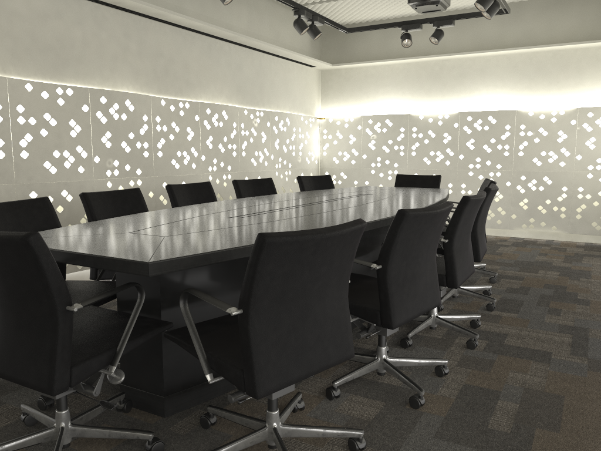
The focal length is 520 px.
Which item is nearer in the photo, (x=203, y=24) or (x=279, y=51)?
(x=203, y=24)

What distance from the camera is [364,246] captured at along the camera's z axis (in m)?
2.89

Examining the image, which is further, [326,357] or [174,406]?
[174,406]

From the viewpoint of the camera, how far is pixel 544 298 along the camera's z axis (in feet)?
11.3

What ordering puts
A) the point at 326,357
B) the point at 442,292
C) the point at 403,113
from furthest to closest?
the point at 403,113, the point at 442,292, the point at 326,357

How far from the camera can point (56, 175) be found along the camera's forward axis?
3.49 metres

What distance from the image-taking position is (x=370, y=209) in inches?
107

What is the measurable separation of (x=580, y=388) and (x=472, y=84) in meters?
4.52

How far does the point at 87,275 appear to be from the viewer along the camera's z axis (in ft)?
12.7

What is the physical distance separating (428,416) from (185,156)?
3.34 metres

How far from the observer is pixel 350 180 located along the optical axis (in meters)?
6.67

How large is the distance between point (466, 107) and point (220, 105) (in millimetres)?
2887

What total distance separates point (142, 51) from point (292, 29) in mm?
2477

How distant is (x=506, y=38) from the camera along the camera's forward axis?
5710 millimetres

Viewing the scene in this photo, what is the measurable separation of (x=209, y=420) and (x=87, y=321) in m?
0.54

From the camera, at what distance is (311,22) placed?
4320 mm

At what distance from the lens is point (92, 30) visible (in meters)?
3.76

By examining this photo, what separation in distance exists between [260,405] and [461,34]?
5266mm

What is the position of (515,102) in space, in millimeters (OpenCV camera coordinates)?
(2373, -1356, 5742)

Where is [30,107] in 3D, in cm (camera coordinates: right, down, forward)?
(-173, -76, 333)

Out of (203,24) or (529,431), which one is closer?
(529,431)

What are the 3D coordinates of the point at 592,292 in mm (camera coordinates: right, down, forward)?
(2012, 459, 3586)

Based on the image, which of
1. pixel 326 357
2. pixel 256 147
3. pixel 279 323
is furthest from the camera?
pixel 256 147
